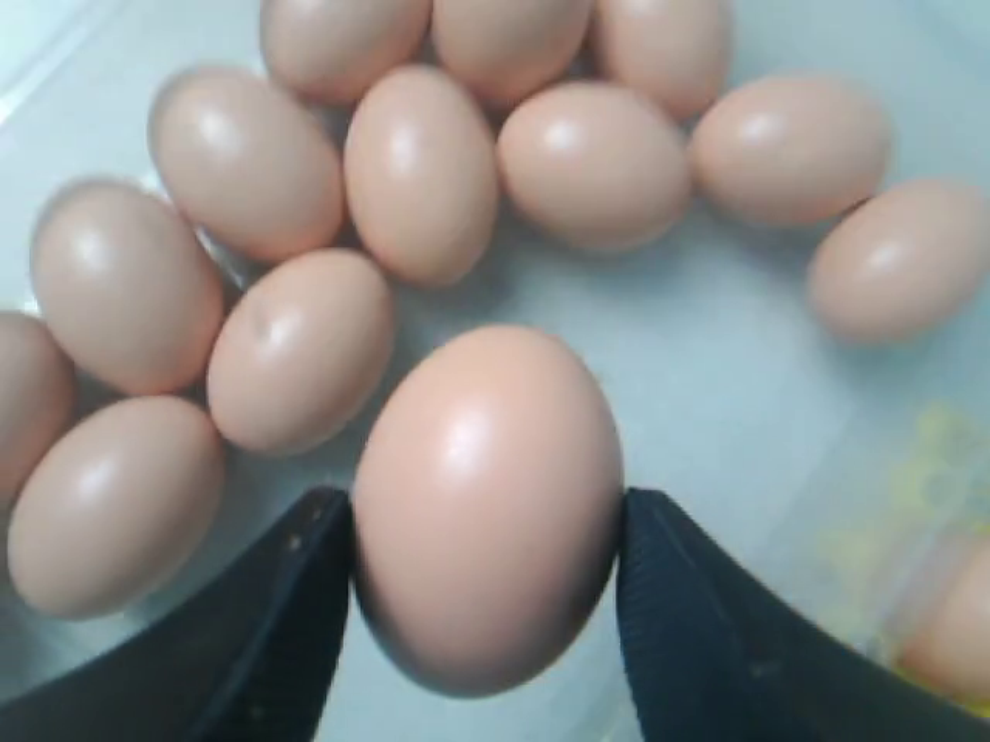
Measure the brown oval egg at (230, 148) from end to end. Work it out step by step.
Physical span: about 5.9 cm
Endpoints: (162, 89), (332, 238)
Apparent span = sqrt((332 - 162)^2 + (238 - 89)^2) = 226 px
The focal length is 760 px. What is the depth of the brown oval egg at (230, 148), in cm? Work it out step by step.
Depth = focal length * physical span / apparent span = 760 * 5.9 / 226 = 19.8 cm
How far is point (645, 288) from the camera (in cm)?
26.0
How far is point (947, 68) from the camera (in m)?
0.29
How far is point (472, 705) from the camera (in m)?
0.23
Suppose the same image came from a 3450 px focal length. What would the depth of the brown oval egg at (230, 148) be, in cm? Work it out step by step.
Depth = focal length * physical span / apparent span = 3450 * 5.9 / 226 = 90.1 cm
